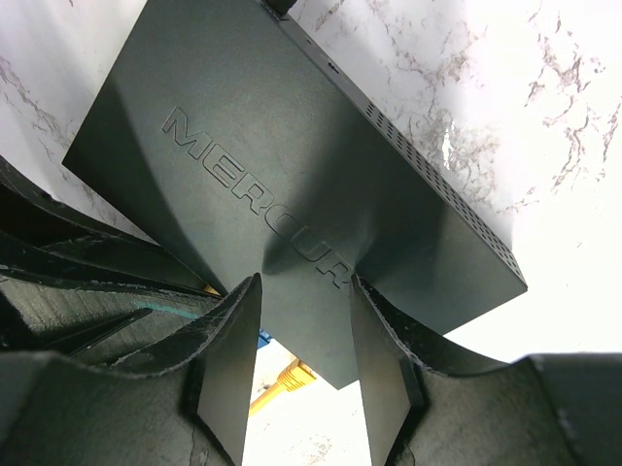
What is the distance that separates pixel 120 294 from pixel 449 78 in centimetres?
14.0

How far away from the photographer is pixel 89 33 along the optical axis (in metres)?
0.149

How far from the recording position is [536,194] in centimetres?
14.4

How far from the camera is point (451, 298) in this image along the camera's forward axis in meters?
0.144

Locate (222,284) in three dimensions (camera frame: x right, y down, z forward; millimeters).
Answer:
(-38, 22, 166)

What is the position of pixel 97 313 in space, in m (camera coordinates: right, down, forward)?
(-0.078, 0.029, 0.138)

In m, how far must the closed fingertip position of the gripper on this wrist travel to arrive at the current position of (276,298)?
0.020

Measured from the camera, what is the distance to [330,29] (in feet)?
0.429

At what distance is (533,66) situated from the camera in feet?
0.406

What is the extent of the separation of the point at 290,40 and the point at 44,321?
4.86 inches

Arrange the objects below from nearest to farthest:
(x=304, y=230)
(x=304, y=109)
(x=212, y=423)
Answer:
(x=212, y=423)
(x=304, y=109)
(x=304, y=230)

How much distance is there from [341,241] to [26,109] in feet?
0.514

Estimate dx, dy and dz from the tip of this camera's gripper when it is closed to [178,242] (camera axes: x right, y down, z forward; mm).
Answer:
(-53, -17, 10)

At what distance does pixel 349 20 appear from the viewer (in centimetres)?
12.8

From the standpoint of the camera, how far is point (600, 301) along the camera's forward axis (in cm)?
16.0

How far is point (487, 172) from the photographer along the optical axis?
0.143 meters

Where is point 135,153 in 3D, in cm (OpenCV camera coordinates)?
(-6.5, -3.0, 14.2)

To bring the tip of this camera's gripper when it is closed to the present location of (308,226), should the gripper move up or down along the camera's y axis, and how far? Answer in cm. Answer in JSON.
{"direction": "up", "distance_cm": 2.3}

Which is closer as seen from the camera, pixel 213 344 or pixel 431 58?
pixel 213 344

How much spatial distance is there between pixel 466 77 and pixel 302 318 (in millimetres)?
113

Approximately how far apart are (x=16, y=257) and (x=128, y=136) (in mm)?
55

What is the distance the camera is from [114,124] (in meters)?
0.138

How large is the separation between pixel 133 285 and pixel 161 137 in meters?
0.057

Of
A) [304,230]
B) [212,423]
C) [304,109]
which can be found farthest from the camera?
[304,230]

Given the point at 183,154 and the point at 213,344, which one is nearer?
the point at 213,344

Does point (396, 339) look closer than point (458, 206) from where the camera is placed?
Yes

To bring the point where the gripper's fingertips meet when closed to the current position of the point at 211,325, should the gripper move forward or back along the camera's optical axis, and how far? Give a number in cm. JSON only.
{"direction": "back", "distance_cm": 5.3}
